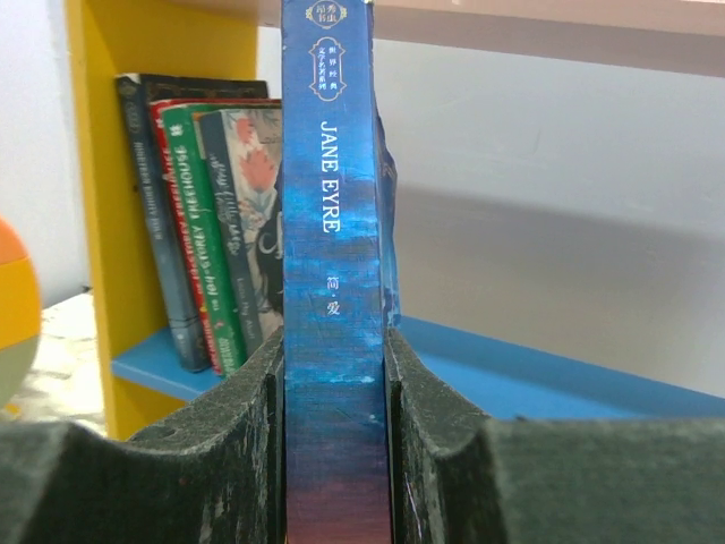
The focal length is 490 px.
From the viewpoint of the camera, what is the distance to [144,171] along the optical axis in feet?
1.072

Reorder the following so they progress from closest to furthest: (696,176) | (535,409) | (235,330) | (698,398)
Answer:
1. (235,330)
2. (535,409)
3. (698,398)
4. (696,176)

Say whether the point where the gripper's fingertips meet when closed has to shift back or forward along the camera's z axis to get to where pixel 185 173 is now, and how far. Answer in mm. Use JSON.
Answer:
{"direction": "forward", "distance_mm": 161}

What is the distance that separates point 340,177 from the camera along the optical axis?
0.124 m

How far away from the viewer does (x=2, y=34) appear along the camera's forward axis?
61.2cm

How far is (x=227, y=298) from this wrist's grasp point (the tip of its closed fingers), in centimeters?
19.6

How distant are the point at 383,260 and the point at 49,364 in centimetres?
60.8

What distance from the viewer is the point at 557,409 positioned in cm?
38.0

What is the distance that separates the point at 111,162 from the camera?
0.329 meters

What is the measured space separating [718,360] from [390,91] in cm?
44.5

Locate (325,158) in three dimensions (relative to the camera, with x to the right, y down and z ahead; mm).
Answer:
(-9, -29, 125)

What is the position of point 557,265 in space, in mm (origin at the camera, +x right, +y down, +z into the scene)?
(210, -7, 528)

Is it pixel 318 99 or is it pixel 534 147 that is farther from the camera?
pixel 534 147

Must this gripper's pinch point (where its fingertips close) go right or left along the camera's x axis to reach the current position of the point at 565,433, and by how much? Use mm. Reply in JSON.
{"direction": "right", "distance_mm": 22}

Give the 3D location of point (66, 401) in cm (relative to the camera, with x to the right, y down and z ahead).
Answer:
(-32.5, 14.2, 53.1)

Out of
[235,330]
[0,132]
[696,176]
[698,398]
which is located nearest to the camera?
[235,330]

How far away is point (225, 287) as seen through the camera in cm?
32.5

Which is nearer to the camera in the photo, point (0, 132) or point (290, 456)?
point (290, 456)

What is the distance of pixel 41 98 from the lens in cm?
67.7

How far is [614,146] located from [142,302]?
1.485 ft

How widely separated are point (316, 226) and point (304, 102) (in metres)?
0.034

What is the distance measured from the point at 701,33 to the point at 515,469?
22.9 centimetres

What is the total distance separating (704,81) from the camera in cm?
43.5

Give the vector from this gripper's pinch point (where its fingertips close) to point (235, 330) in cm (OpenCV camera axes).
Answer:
(-7.9, 2.0, 18.3)

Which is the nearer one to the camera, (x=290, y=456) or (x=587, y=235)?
(x=290, y=456)

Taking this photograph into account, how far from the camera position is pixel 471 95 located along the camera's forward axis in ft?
1.658
